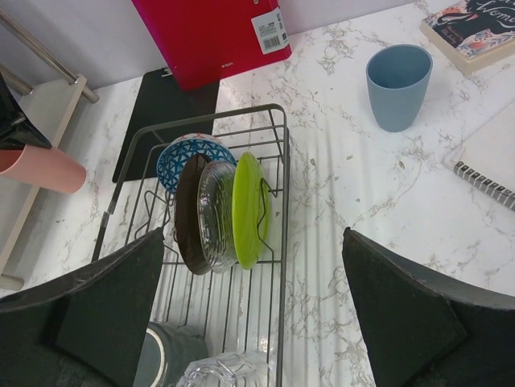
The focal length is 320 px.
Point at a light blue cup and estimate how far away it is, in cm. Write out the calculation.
Pixel: (399, 68)
Edges: (383, 128), (405, 44)
Span in the image = sqrt((405 - 383)^2 + (128 - 44)^2) = 87 px
Actual span: about 11.3 cm
Distance = focal length * actual span / span in the image = 320 * 11.3 / 87 = 41.6 cm
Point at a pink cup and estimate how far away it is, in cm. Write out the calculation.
Pixel: (47, 168)
Edges: (37, 186), (46, 149)
Span in the image = sqrt((46 - 37)^2 + (186 - 149)^2) = 38 px
Actual span: about 6.4 cm
Distance = focal length * actual span / span in the image = 320 * 6.4 / 38 = 53.9 cm
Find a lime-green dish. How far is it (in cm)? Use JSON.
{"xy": [247, 201], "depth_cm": 35.3}
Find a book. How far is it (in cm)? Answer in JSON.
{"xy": [472, 31], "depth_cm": 47.4}
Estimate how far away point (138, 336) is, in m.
0.118
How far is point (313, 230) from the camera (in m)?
0.447
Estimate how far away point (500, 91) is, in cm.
44.5
